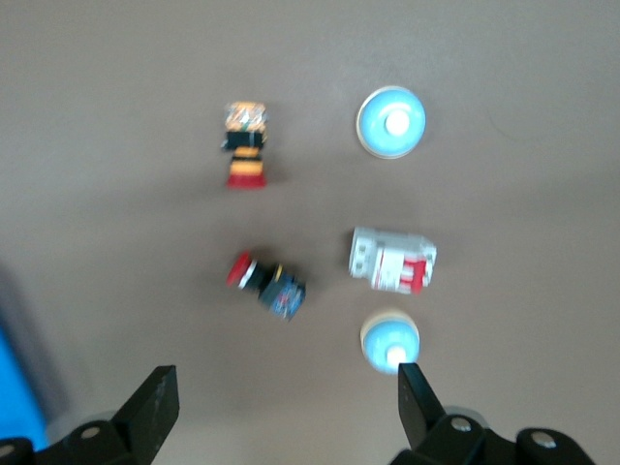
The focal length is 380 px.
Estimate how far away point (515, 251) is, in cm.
39.6
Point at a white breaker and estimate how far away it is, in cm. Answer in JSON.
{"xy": [394, 261], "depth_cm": 33.3}
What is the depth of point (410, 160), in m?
0.372
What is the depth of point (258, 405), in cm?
45.4
